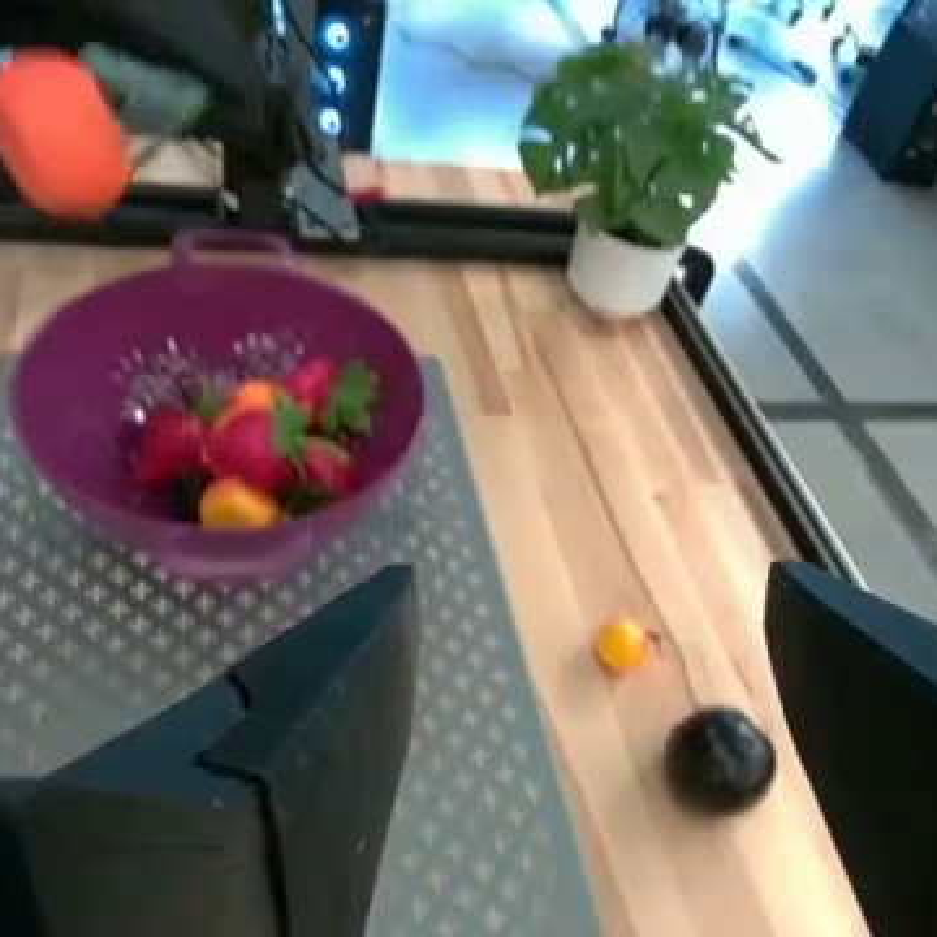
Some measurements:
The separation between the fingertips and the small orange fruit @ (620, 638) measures 16 inches.
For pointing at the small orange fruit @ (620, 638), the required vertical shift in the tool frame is down.
